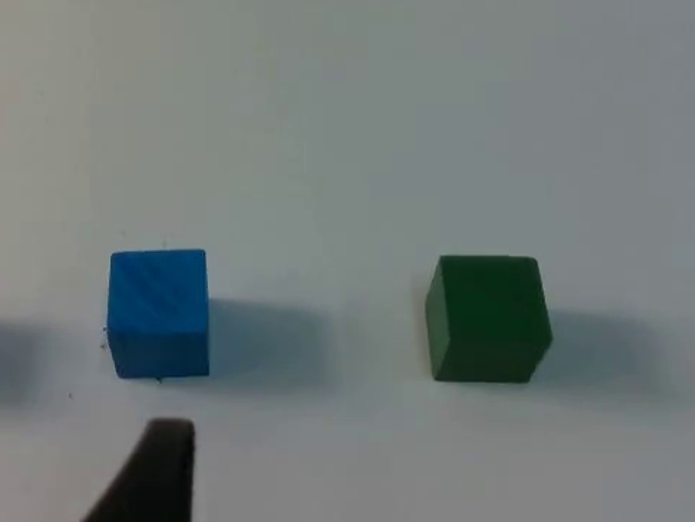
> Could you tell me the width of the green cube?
about 0.066 meters
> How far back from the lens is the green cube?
about 0.436 meters
